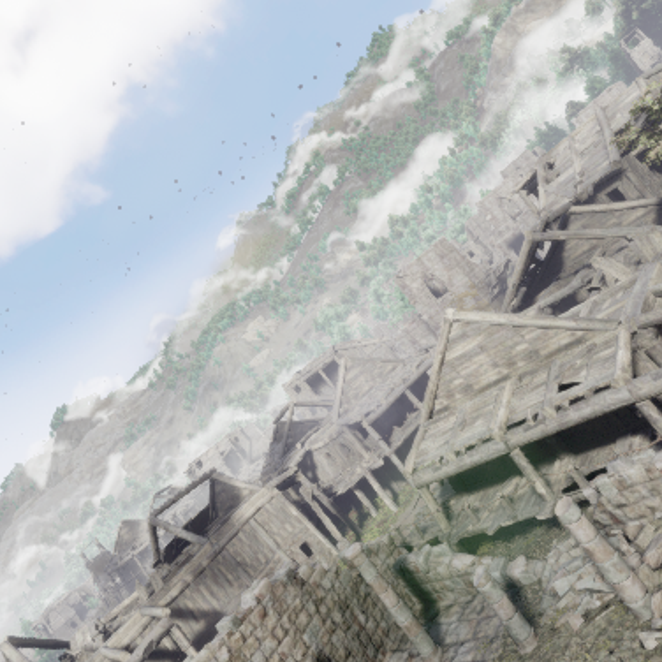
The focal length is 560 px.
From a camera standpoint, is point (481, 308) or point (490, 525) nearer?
point (490, 525)

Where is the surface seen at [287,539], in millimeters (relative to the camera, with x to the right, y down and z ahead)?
(-2531, 11735, 31720)

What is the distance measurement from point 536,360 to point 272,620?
1188 cm

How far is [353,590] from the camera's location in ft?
63.7

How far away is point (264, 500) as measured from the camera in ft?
106

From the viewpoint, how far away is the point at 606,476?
1464cm

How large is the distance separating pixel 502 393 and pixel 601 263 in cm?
676

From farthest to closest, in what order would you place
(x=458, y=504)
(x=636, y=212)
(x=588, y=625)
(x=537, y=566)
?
1. (x=636, y=212)
2. (x=458, y=504)
3. (x=537, y=566)
4. (x=588, y=625)

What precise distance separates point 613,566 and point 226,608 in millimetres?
21323

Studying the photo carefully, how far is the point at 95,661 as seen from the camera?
2429 centimetres

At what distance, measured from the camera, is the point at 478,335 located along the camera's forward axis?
796 inches

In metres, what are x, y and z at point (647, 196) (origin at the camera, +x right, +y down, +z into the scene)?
(16.71, -7.17, 31.29)

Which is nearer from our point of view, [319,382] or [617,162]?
[617,162]

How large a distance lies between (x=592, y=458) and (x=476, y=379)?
448 cm

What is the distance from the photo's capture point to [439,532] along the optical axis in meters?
22.0

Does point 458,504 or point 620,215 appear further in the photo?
point 620,215

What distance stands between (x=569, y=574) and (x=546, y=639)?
1.69 m

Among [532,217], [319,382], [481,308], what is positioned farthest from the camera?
[532,217]

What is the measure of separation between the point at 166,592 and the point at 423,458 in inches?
594

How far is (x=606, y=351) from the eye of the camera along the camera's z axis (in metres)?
17.5

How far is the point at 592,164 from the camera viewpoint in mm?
32963

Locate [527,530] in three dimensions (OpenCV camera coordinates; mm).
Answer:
(6876, 7100, 20684)

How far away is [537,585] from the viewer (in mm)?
16787
